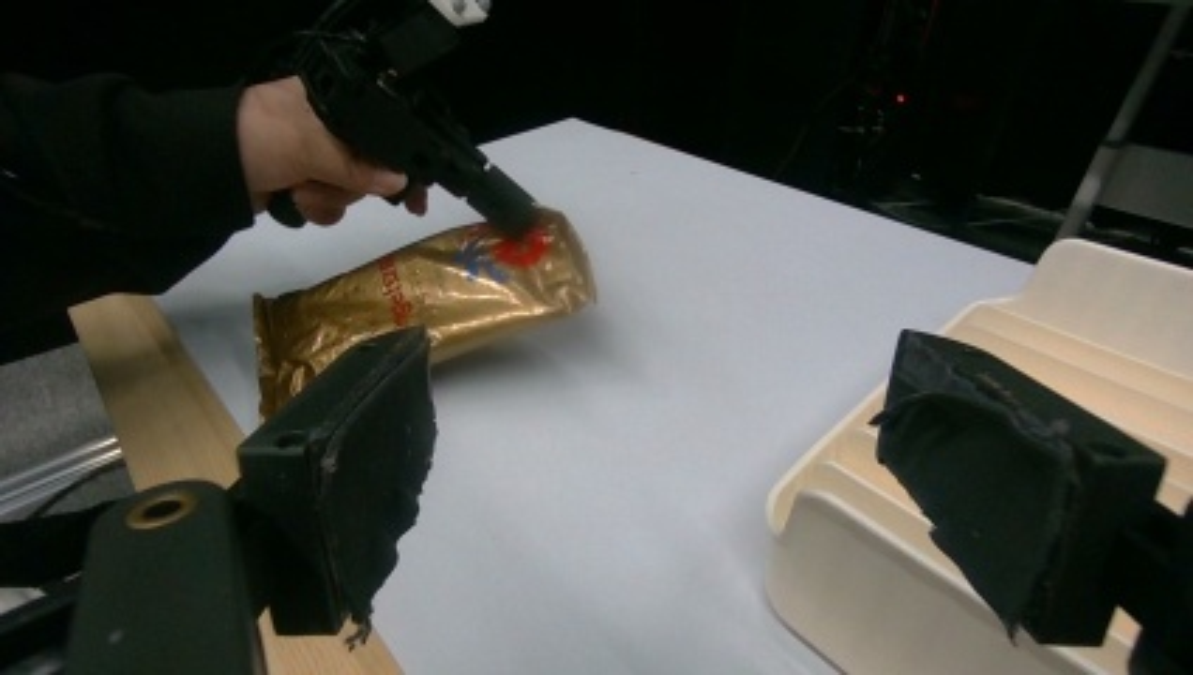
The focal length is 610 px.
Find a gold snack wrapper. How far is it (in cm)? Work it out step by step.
Pixel: (474, 285)
Endpoints: (257, 358), (582, 249)
Size in the image = sqrt((582 - 257)^2 + (358 - 249)^2) = 343 px
Actual size: about 19.3 cm
Depth = focal length * actual size / size in the image = 610 * 19.3 / 343 = 34.3 cm
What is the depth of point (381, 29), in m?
0.292
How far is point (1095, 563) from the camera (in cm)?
6.5
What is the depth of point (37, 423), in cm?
125.0
